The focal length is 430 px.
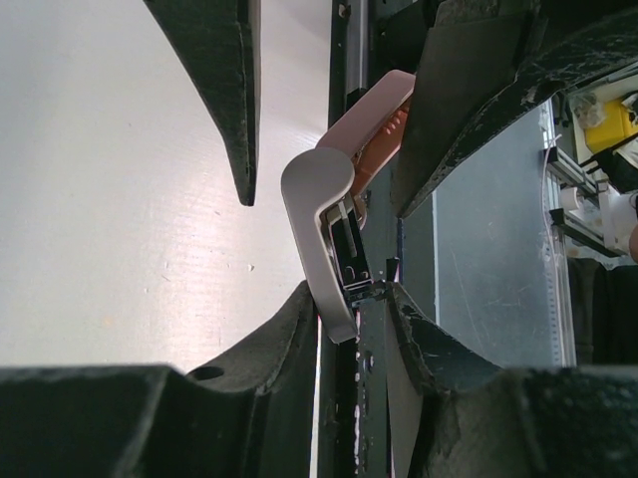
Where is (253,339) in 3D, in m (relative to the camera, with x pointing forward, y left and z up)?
(0.096, 0.014, -0.022)

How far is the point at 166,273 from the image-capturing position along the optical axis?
0.909 ft

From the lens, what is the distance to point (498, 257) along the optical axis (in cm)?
58.5

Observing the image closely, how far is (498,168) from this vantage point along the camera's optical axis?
24.81 inches

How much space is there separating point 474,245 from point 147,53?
0.420m

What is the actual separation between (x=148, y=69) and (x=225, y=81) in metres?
0.219

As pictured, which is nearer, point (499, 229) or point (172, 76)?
point (172, 76)

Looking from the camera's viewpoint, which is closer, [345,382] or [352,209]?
[352,209]

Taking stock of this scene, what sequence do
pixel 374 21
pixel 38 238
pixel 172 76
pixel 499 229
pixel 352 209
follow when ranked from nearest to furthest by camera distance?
pixel 352 209
pixel 38 238
pixel 172 76
pixel 374 21
pixel 499 229

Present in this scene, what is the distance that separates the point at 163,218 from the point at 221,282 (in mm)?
57

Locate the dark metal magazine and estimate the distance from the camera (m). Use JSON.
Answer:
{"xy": [348, 249], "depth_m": 0.140}

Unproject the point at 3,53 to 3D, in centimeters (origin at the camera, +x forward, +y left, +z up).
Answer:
(23.8, 16.3, 9.7)

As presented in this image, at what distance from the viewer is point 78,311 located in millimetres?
242

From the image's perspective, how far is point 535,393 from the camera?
0.031 meters

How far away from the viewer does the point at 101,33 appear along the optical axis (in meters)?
0.273

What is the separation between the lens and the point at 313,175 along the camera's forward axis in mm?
147

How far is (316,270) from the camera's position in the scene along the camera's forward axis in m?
0.130

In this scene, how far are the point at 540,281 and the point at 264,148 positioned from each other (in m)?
0.541
